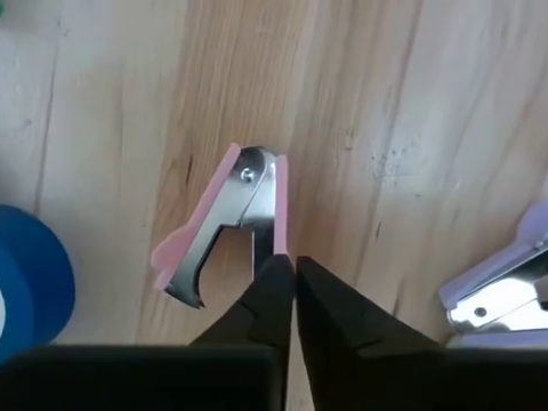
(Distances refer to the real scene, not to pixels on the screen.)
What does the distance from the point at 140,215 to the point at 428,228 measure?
4.04 inches

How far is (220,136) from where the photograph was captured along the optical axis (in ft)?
0.43

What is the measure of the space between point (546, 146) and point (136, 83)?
0.14m

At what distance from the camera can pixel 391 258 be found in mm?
134

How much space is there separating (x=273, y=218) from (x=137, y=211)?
0.170ft

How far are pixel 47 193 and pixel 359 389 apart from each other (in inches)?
5.03

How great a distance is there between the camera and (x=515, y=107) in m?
0.13

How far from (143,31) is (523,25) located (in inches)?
4.94

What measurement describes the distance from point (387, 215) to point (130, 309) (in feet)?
0.33

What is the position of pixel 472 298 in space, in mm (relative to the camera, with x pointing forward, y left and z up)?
(124, -65, -31)

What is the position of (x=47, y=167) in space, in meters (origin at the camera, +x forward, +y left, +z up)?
(0.133, 0.083, 0.014)

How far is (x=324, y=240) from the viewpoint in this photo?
0.439 ft

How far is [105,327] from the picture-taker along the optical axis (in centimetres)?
14.0

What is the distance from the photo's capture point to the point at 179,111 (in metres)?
0.13

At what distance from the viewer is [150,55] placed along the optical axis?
0.419ft

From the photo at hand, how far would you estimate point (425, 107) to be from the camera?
0.13 metres

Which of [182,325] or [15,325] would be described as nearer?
[15,325]

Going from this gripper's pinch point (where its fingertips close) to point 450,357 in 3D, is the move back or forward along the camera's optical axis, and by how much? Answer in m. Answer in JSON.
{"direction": "back", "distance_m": 0.073}

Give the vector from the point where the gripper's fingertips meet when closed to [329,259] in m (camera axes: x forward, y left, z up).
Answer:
(0.026, -0.013, 0.000)

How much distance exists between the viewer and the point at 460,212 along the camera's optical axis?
5.19 inches

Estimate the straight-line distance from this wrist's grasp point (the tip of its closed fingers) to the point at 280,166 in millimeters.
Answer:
36

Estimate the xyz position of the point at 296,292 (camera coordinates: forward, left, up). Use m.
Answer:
(0.093, -0.005, -0.022)

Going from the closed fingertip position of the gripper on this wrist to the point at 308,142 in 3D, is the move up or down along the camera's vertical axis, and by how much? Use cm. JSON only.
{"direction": "up", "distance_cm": 4.2}
